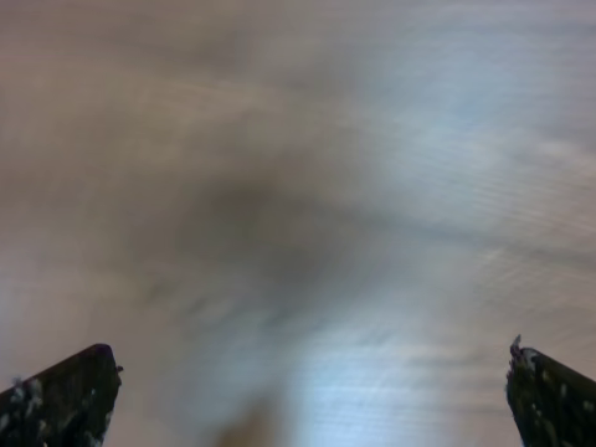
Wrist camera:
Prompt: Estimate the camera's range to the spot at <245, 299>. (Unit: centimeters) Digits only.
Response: 31.3

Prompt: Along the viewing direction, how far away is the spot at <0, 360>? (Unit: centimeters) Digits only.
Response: 35.3

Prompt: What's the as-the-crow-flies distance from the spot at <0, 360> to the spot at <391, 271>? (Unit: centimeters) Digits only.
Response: 33.8

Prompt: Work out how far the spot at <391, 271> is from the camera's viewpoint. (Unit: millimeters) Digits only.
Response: 294

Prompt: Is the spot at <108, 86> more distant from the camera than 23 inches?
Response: no

